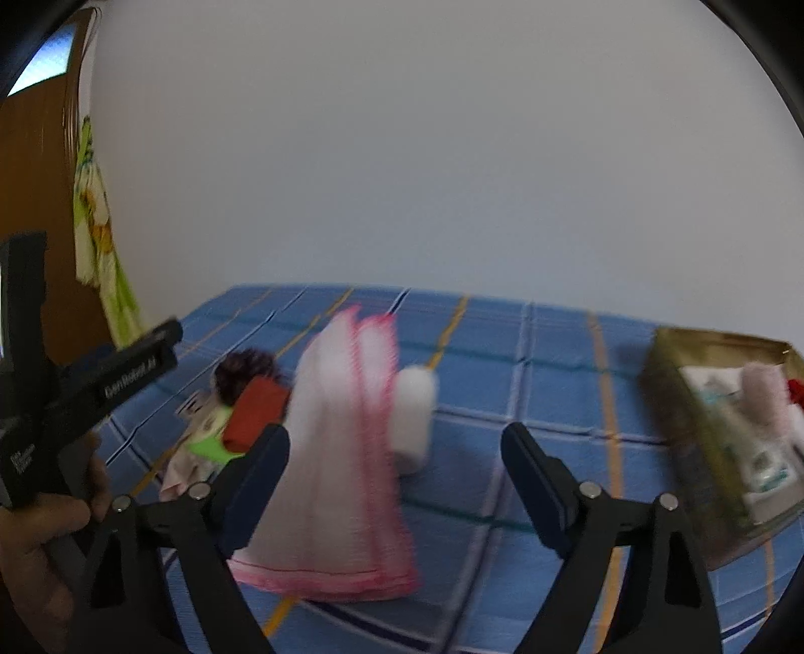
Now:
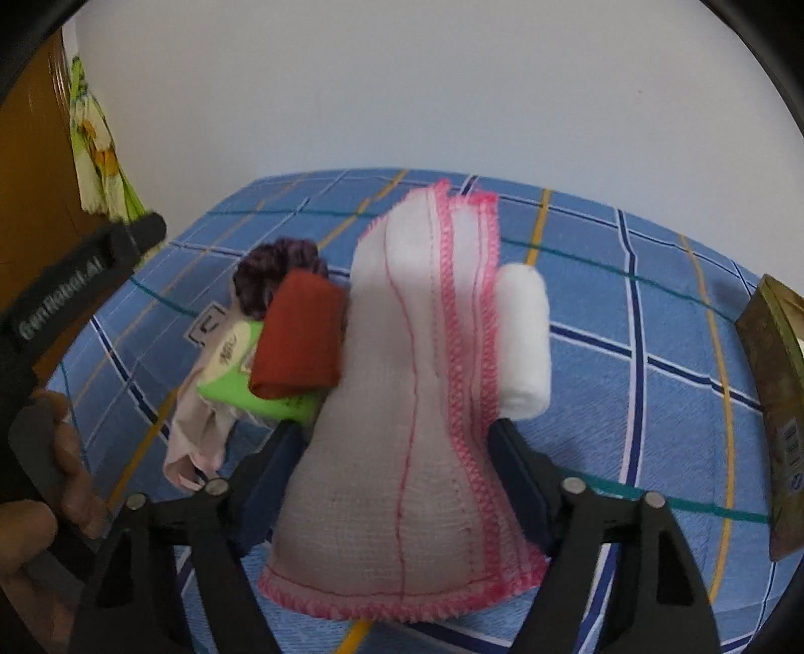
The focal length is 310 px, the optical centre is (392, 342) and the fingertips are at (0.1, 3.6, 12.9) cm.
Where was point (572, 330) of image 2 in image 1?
[457, 410]
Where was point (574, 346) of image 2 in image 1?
[456, 421]
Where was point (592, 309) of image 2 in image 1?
[479, 392]
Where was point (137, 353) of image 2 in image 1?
[135, 422]
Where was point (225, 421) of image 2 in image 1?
[205, 472]
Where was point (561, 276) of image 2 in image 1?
[457, 370]
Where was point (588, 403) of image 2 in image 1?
[461, 461]
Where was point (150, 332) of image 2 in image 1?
[147, 408]
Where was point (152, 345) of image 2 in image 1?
[148, 417]
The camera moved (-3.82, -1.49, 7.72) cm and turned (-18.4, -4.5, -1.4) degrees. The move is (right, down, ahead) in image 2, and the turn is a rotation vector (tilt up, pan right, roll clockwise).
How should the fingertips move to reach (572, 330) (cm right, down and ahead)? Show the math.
In image 1: (457, 410)
Lens distortion: too large to triangulate
Depth ≈ 16.5 cm
Right of the camera ≈ 10.9 cm
Down from the camera ≈ -0.7 cm
From the fingertips = (right, down, depth) - fingertips = (10.9, -0.7, 16.5) - (0.1, 3.6, 12.9) = (10.8, -4.3, 3.6) cm
Between the fingers? no
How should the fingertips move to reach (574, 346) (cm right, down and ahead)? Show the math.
In image 1: (456, 421)
Lens distortion: too large to triangulate
Depth ≈ 15.8 cm
Right of the camera ≈ 10.6 cm
Down from the camera ≈ 0.2 cm
From the fingertips = (right, down, depth) - fingertips = (10.6, 0.2, 15.8) - (0.1, 3.6, 12.9) = (10.5, -3.4, 2.9) cm
Between the fingers? no
